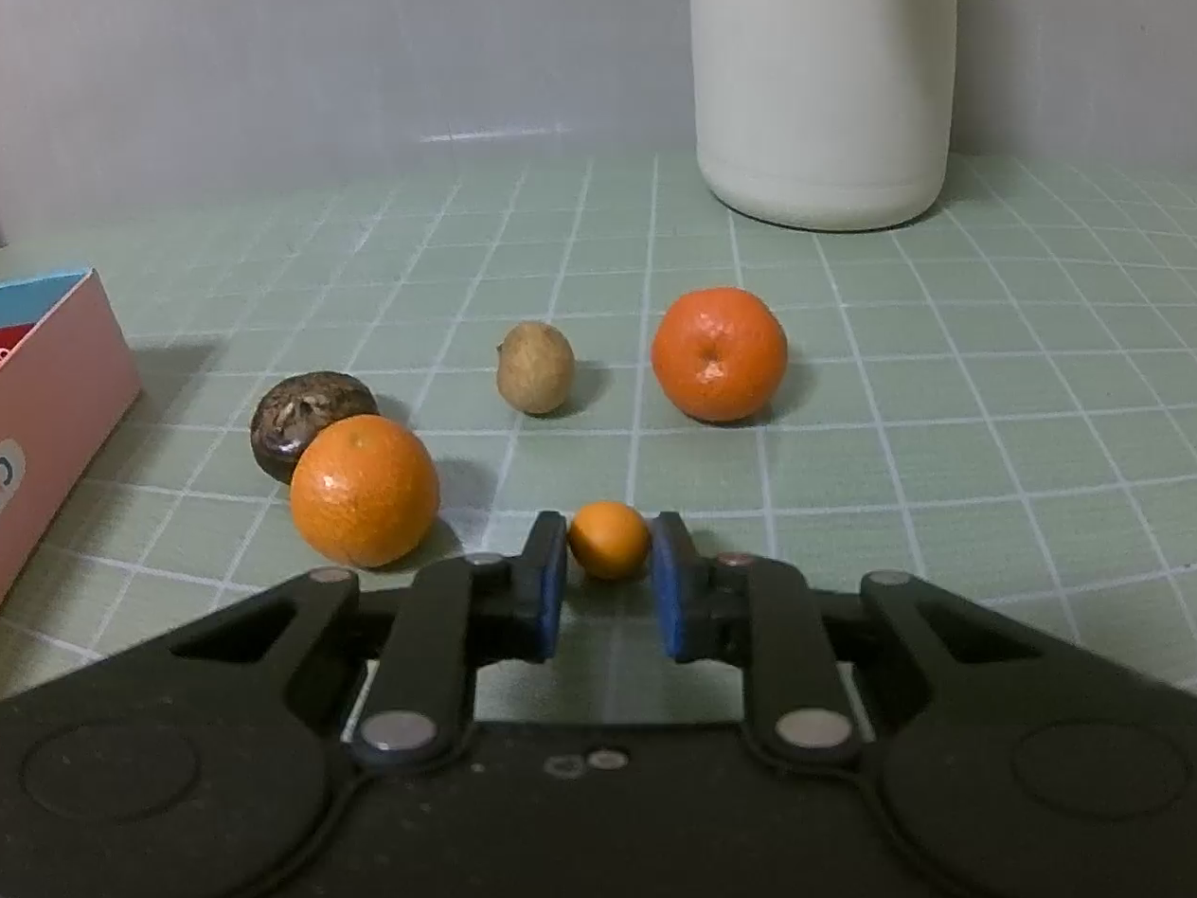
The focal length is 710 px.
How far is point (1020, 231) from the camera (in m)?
0.286
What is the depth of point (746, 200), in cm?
30.5
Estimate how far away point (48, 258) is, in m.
0.398
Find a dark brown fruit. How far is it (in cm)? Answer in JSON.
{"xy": [302, 404], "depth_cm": 18.4}
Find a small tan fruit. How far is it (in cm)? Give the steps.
Location: (533, 378)
Edge pixels: (532, 414), (538, 322)
Span in the image = √((538 − 532)² + (414 − 322)²) = 92 px
Real span ≈ 2.7 cm
Distance from the camera = focal length × real span / span in the image = 710 × 2.7 / 92 = 20.8 cm
